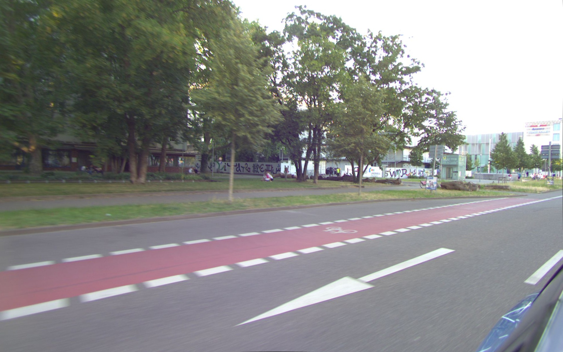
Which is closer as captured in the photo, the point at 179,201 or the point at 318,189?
the point at 179,201

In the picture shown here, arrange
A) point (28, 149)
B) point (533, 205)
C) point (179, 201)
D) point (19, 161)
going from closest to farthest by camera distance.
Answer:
point (179, 201), point (533, 205), point (28, 149), point (19, 161)

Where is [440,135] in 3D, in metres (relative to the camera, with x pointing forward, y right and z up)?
(22.95, 12.85, 2.81)

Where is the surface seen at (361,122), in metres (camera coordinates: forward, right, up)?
(17.98, 5.21, 3.00)

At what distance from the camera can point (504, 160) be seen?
34359 millimetres

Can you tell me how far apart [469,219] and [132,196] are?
13537 millimetres

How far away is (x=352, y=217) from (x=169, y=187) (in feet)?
34.1

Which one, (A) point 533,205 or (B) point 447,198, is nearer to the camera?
(A) point 533,205

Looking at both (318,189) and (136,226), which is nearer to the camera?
(136,226)

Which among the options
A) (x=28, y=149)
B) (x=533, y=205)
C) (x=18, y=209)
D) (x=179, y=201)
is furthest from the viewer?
(x=28, y=149)

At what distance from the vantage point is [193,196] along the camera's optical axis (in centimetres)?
1437

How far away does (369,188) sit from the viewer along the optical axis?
23446 millimetres

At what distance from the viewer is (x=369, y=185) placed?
82.3 feet

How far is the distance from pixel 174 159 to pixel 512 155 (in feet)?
158

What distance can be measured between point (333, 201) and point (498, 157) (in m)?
31.6

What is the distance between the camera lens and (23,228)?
7.00 meters

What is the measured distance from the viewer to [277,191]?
17684mm

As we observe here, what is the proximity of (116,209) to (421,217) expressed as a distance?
10.4 metres

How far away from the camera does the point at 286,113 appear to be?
2920 centimetres

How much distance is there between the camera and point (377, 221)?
9218 millimetres

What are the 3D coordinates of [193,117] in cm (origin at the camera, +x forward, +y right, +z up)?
(1579, -455, 290)

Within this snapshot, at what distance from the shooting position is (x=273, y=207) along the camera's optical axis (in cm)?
1157

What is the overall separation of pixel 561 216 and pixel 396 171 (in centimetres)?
4687
